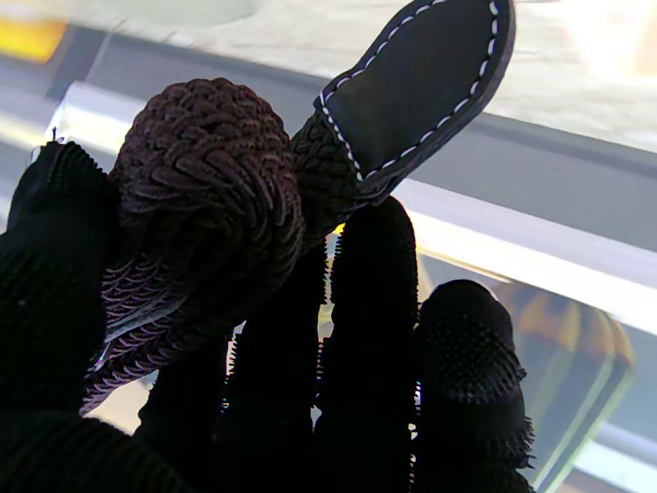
Prompt: How big is the depth gap between the spot at pixel (146,51) and the spot at pixel (544,305) (cm)?
Response: 10.5cm

Prompt: Q: distance between the dark braided belt seen at (207,205) and the spot at pixel (459,155) (cm)?
Response: 41.0cm

Prompt: Which of these two is further from the camera: the spot at pixel (625,223), the dark braided belt seen at (207,205)?
Response: The spot at pixel (625,223)

Prompt: what is distance of the spot at pixel (376,168) to the camera
I need it in cm.
Response: 11.0cm

Prompt: Please report the distance between the lens and the spot at pixel (536,448). I need it in cm.
Response: 39.9cm

Prompt: What's the depth of the spot at pixel (250,72) in this frame (cm)?
Response: 50.2cm

Prompt: How far is the spot at pixel (459,155) from where the picture was taken (cm)?
Response: 45.9cm

Prompt: How far apart, point to point, are the spot at pixel (625,223) and the spot at pixel (250,72) (cm)?
Response: 40.2cm

